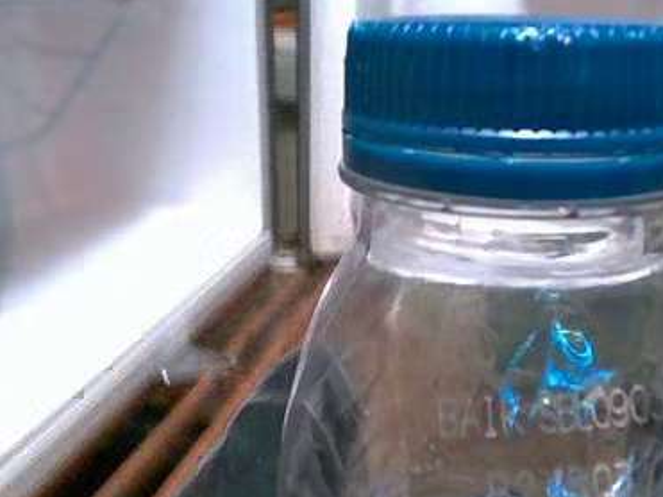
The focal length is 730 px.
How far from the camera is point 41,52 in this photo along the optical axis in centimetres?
60.2

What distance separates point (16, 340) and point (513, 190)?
462mm

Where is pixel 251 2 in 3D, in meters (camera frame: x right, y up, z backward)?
(-0.057, 0.179, -0.561)

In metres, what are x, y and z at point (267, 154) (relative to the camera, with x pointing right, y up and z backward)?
(-0.049, 0.073, -0.596)

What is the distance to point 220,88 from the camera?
23.18 inches

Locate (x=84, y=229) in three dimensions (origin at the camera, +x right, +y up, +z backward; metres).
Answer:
(-0.200, 0.014, -0.632)

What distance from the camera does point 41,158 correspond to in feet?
2.067

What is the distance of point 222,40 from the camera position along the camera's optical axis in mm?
575

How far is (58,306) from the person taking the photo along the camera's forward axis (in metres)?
0.512

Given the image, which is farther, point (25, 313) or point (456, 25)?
point (25, 313)

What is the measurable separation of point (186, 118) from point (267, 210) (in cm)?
9.3

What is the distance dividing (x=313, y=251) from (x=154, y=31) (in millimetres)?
204

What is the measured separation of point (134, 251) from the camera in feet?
1.984

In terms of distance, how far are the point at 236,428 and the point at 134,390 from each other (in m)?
0.397

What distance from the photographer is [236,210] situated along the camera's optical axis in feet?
2.031

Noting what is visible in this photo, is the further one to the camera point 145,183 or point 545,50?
point 145,183

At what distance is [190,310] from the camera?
0.526m

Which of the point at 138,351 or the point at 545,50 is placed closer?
the point at 545,50

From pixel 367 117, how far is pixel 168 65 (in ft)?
1.819

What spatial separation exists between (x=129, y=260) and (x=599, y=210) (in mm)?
558

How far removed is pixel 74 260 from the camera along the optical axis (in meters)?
0.583
